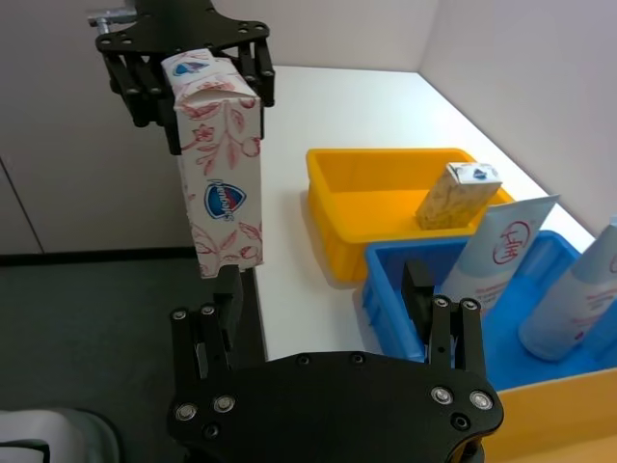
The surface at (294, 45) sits 89.0 centimetres from the camera.
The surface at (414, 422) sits 10.3 centimetres from the camera.
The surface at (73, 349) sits 101.8 centimetres from the camera.
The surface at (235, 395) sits 11.3 centimetres from the camera.
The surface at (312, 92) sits 81.4 centimetres from the camera.
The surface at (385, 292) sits 33.3 centimetres from the camera.
